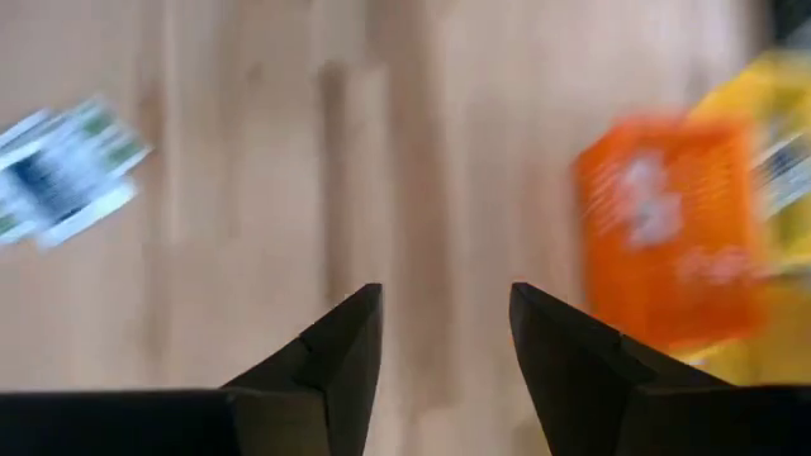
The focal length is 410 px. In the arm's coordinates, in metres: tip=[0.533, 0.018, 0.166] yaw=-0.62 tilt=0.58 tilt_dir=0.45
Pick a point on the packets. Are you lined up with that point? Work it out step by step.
Packets: pixel (63, 184)
Going straight down, the gripper lands at: (353, 289)
Gap right in the picture ≈ -0.161 m
Gap up in the picture ≈ 0.056 m
Picture right, in the arm's axes = (cos(yaw), sin(yaw)) = (cos(-0.62), sin(-0.62)) = (0.814, -0.581)
Picture up, in the arm's axes = (-sin(yaw), cos(yaw)) = (0.581, 0.814)
Move = gap right · picture right + gap up · picture up = -0.161 · (0.814, -0.581) + 0.056 · (0.581, 0.814) = (-0.099, 0.139) m
New position = tip + move = (0.533, 0.018) + (-0.099, 0.139) = (0.434, 0.157) m
Distance to move = √((-0.099)² + 0.139²) = 0.171 m
Lined up (within 0.02 m)? 0.171 ≥ 0.02, so no
